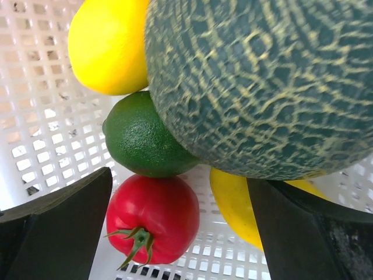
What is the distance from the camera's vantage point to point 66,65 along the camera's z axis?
179mm

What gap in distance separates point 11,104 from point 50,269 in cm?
11.8

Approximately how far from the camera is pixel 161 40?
0.07 metres

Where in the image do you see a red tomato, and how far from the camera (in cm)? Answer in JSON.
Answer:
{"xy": [152, 218], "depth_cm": 16.3}

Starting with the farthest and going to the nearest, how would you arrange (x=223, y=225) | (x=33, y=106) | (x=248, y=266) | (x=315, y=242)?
(x=223, y=225) > (x=248, y=266) > (x=33, y=106) > (x=315, y=242)

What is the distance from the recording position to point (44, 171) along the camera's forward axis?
0.17m

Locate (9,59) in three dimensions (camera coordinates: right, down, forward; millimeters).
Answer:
(-114, -52, 144)

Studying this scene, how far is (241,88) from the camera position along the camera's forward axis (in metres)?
0.06

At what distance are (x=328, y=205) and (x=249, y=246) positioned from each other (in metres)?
0.14

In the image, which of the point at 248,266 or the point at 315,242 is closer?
the point at 315,242

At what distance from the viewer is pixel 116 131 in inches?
5.94

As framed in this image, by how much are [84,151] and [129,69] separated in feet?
0.33

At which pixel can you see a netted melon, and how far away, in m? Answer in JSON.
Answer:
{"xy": [262, 87], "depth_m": 0.059}

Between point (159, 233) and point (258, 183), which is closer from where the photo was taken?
point (258, 183)

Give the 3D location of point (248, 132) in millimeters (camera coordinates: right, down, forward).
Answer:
(18, -3, 69)

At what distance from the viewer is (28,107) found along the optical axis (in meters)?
0.16

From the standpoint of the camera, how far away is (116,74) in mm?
139

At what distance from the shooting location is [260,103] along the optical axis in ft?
0.20

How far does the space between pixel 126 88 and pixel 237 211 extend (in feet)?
0.37

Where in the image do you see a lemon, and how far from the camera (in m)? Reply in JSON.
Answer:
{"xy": [111, 46], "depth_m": 0.129}
